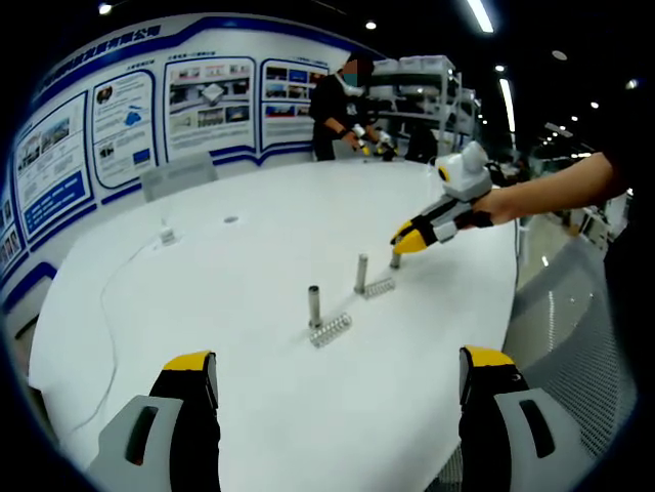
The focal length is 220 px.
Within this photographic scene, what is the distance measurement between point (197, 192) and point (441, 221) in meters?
0.92

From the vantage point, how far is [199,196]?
72.0 centimetres

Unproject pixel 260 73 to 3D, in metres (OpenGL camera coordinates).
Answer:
(-0.769, 1.858, -1.601)

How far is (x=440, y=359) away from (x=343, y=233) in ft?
1.03

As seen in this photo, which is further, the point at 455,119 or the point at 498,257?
the point at 455,119

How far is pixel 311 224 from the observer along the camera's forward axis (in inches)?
18.99

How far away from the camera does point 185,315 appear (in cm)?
24.1

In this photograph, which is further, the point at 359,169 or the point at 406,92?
the point at 406,92

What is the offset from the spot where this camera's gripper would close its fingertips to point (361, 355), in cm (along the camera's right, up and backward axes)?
(2.6, -5.3, -9.9)

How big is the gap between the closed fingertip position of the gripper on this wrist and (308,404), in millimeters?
100

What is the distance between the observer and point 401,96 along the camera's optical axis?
281.2 centimetres

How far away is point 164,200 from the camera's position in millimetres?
723

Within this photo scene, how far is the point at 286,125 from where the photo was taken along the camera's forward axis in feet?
6.99

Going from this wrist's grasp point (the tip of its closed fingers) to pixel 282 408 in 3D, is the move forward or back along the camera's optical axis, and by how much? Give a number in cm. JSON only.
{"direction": "forward", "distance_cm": 4.3}

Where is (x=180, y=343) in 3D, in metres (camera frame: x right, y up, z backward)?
(-0.190, -0.114, -0.201)

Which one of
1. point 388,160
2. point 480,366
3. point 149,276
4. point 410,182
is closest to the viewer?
point 480,366

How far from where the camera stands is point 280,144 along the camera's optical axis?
7.240 feet

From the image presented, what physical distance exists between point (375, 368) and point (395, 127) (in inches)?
133.34

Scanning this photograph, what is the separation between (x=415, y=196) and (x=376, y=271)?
0.50 metres

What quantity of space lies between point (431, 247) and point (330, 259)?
0.695 ft

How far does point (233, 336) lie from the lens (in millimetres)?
225

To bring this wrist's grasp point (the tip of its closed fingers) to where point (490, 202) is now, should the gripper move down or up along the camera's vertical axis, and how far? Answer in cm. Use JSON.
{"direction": "up", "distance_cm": 12.9}

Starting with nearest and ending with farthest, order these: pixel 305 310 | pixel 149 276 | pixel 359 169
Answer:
pixel 305 310
pixel 149 276
pixel 359 169

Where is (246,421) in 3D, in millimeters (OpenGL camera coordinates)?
(-80, -155, -141)

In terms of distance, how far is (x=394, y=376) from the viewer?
19.0cm

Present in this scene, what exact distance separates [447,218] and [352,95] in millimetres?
1452

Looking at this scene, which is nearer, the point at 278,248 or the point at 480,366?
the point at 480,366
